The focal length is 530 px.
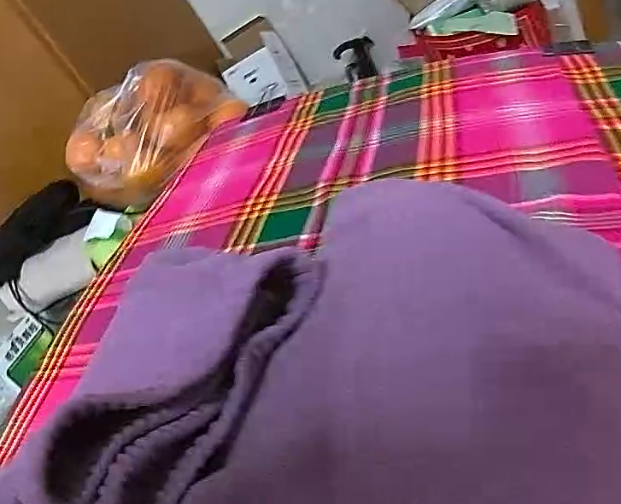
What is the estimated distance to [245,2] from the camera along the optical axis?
52.20 inches

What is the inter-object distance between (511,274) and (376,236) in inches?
2.13

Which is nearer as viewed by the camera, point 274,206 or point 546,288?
point 546,288

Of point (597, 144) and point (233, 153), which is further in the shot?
point (233, 153)

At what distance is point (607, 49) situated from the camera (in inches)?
15.59

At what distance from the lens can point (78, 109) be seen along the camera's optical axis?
959 millimetres

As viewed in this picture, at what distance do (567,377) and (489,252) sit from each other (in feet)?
0.181

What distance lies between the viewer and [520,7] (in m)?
0.954

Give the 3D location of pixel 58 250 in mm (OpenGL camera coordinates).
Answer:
(-385, 16, -749)

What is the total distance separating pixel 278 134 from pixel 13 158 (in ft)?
2.798

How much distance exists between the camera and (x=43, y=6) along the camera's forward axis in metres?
0.867

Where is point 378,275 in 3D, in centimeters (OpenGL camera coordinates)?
(2.4, -0.8, -18.8)

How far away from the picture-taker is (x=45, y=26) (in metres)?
0.864

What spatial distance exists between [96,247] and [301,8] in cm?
93.6

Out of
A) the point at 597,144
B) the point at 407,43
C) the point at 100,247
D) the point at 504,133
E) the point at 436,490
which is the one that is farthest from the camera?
the point at 407,43

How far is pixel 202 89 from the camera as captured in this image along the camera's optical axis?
795mm

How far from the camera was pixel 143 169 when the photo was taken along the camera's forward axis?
750 mm

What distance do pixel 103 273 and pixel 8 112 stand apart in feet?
2.564

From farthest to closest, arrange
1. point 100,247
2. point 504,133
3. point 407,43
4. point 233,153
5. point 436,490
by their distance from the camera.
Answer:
point 407,43, point 100,247, point 233,153, point 504,133, point 436,490

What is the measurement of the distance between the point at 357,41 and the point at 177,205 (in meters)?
0.998

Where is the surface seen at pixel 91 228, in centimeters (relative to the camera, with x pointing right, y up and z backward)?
(-30.2, 4.3, -69.4)

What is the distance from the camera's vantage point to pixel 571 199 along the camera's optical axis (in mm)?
268

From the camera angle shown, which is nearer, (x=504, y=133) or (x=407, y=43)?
(x=504, y=133)
